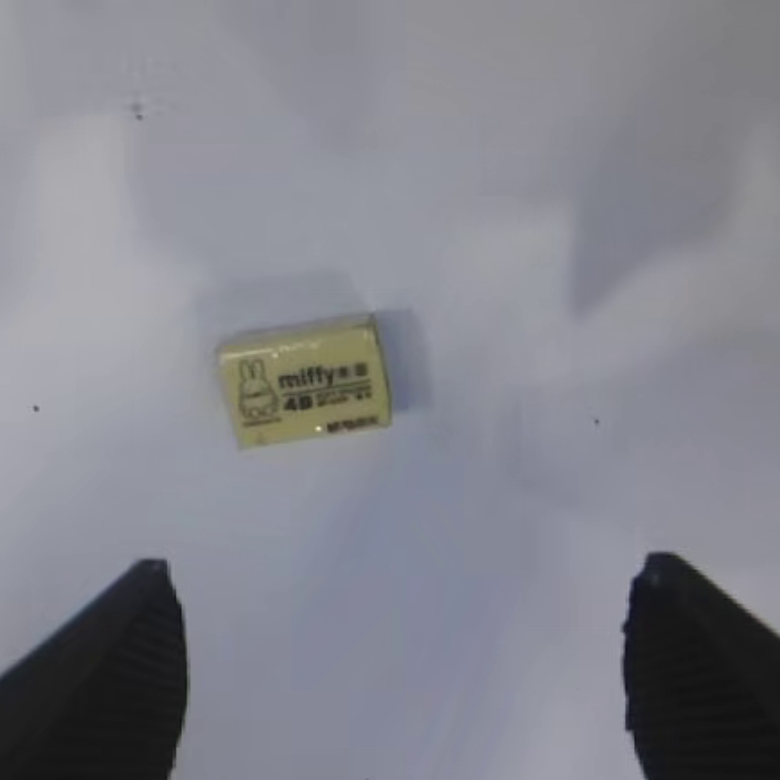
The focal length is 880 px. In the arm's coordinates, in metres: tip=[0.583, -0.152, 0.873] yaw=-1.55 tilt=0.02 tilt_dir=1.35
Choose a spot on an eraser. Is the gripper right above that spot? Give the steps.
Eraser: pixel (306, 381)
Where the gripper would land: (402, 375)
Error right in the image ≈ -0.019 m
Error up in the image ≈ 0.003 m
Image right, in the arm's axes = (cos(yaw), sin(yaw)) = (cos(-1.55), sin(-1.55)) = (0.021, -1.000)
Image up, in the arm's axes = (-sin(yaw), cos(yaw)) = (1.000, 0.021)
Move = error right × image right + error up × image up = -0.019 × (0.021, -1.000) + 0.003 × (1.000, 0.021) = (0.003, 0.019) m
Target = tip + move = (0.583, -0.152) + (0.003, 0.019) = (0.586, -0.133) m
Length of the move = √(0.003² + 0.019²) = 0.019 m
Lined up (within 0.02 m)? 0.019 < 0.02, so yes
